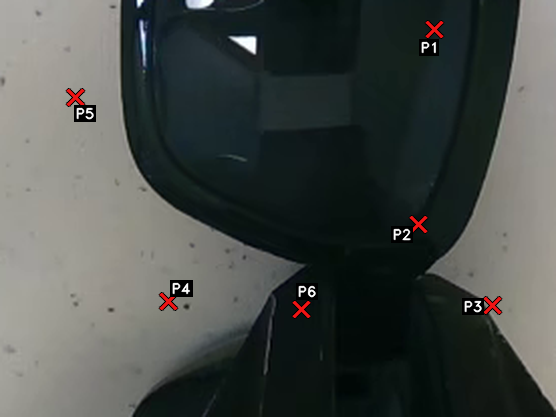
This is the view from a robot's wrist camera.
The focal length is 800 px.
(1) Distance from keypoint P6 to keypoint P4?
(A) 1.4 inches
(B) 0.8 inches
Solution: A
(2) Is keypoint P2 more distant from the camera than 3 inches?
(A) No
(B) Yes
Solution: B
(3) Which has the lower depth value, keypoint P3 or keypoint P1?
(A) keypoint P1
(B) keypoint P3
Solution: A
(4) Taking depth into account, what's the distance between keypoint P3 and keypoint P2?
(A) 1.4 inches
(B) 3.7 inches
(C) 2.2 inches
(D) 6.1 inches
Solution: A
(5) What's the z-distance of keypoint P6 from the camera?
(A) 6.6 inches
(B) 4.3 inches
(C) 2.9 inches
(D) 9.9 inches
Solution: B
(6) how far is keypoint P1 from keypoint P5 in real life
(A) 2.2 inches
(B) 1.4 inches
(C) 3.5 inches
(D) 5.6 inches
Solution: A
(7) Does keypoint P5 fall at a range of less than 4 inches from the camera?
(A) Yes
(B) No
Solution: B
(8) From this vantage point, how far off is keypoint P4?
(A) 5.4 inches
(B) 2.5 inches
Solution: A
